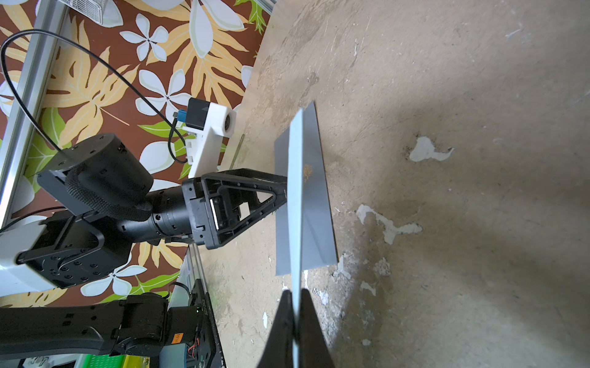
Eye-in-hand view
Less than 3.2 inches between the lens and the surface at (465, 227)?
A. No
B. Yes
A

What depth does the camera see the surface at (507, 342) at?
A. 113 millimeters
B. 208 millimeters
A

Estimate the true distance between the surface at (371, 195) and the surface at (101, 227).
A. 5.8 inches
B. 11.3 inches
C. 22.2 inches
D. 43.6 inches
B

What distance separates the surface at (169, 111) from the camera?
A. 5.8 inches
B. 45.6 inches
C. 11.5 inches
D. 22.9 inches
D

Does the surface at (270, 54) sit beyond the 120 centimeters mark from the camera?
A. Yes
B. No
B

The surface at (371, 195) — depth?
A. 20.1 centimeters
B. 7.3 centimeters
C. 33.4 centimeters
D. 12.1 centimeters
A

